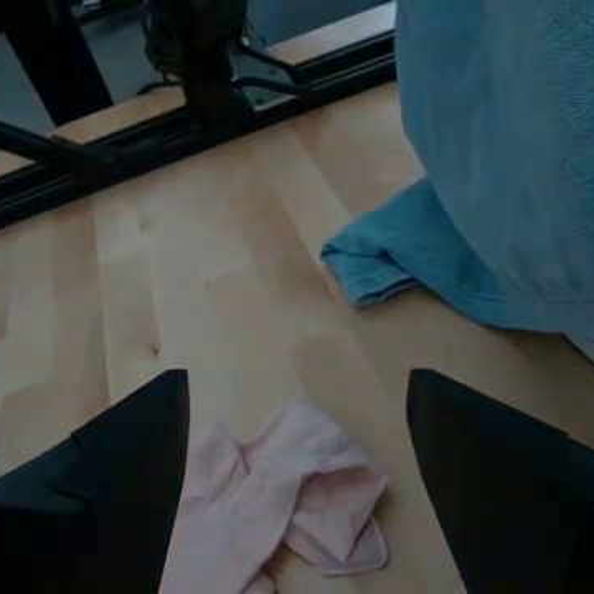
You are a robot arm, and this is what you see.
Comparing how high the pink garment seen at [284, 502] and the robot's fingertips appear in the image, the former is lower.
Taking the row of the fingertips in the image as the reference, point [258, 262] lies above it.
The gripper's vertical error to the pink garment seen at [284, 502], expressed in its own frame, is 14.6 cm down.
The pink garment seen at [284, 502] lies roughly 19.9 cm from the fingertips.
